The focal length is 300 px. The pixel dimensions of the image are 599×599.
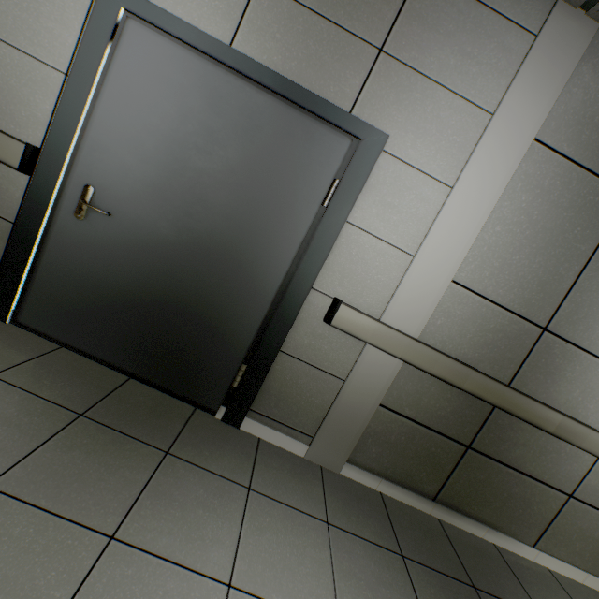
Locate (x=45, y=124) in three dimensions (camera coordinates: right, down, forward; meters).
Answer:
(-1.57, -1.08, 1.85)

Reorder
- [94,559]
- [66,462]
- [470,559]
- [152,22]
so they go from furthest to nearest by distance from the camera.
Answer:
[470,559]
[152,22]
[66,462]
[94,559]

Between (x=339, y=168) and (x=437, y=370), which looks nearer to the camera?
(x=339, y=168)

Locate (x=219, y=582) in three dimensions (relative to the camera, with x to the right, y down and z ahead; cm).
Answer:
(-32, 113, 119)

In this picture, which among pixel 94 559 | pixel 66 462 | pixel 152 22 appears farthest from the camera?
pixel 152 22

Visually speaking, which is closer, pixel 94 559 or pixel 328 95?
pixel 94 559

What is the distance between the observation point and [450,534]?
2.16m

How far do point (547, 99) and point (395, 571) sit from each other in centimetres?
289

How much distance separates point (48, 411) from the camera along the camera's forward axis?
1543mm

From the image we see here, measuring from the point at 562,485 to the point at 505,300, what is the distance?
153cm

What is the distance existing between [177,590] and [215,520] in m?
0.32

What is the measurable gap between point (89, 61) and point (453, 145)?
2258 mm

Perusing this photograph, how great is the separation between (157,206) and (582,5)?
2.78 meters

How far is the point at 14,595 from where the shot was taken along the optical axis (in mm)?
905

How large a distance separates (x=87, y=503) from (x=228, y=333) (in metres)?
1.08

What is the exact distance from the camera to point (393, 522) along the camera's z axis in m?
2.00

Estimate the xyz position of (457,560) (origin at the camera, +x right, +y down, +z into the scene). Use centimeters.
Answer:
(103, 170, 195)

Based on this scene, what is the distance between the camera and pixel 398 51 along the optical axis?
1.80 metres

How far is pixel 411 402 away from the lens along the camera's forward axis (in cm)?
216

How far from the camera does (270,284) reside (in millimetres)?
1992

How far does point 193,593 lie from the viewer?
1.12 meters

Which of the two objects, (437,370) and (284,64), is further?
(437,370)

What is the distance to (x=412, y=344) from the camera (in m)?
2.03
